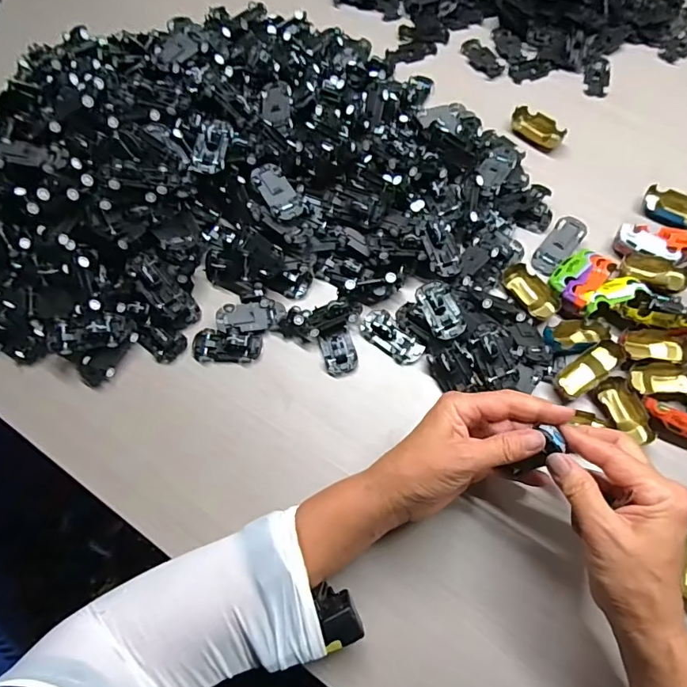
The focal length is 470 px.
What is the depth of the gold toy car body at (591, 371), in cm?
43.0
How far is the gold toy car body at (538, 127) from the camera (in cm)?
53.7
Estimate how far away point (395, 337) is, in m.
0.444
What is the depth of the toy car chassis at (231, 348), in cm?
44.7
